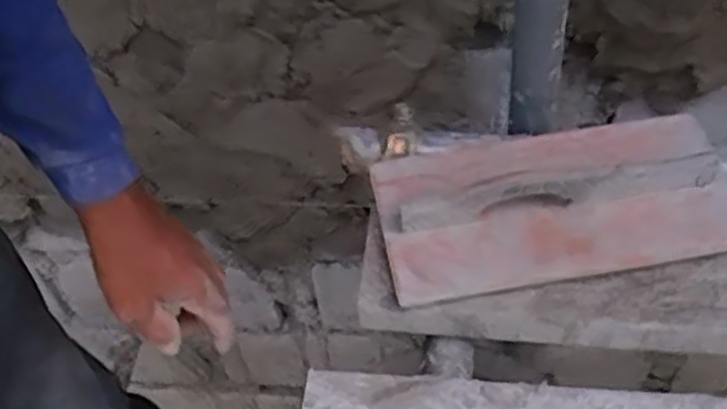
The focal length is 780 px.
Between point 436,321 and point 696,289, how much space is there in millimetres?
220

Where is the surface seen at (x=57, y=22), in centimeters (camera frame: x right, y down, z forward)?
(-18.4, -11.0, 48.0)

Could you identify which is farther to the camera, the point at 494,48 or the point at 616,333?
the point at 494,48

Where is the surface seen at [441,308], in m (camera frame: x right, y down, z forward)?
(0.067, 0.088, 0.662)

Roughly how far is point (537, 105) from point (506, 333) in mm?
221

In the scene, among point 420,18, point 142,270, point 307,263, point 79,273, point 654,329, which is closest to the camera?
point 142,270

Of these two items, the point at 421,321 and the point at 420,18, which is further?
the point at 420,18

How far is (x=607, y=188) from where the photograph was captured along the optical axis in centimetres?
67.5

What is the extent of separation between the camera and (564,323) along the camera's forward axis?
649 millimetres

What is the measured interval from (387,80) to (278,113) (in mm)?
156

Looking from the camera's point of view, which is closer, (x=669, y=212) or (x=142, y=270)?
(x=142, y=270)

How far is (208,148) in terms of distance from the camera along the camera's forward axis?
1.060 metres

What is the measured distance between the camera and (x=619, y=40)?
839mm

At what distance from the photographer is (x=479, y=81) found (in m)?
0.965

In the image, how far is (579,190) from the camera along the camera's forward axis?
26.69 inches

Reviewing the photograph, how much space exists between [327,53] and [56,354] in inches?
17.77

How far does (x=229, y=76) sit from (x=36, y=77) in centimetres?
51.3

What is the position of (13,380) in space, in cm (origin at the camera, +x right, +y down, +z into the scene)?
(-29.2, 14.7, 65.8)

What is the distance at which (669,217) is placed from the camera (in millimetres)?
673

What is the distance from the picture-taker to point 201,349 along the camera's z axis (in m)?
1.452

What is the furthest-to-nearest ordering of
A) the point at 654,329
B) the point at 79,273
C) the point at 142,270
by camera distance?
the point at 79,273
the point at 654,329
the point at 142,270

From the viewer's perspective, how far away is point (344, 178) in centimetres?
105.0

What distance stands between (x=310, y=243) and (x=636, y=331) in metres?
0.622
